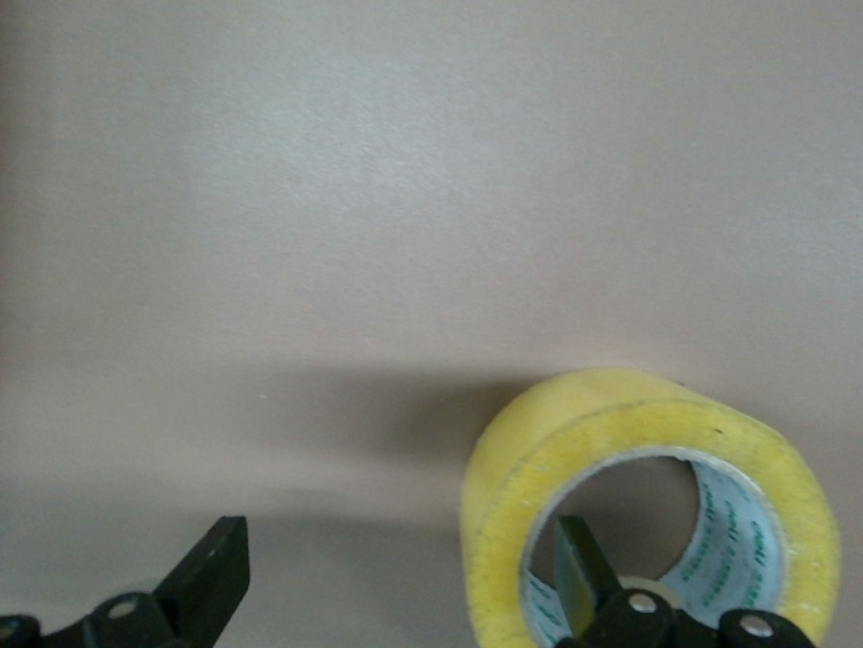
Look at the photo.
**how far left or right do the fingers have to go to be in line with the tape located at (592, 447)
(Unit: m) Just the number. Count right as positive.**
0.055

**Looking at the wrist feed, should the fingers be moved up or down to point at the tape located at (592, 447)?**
up

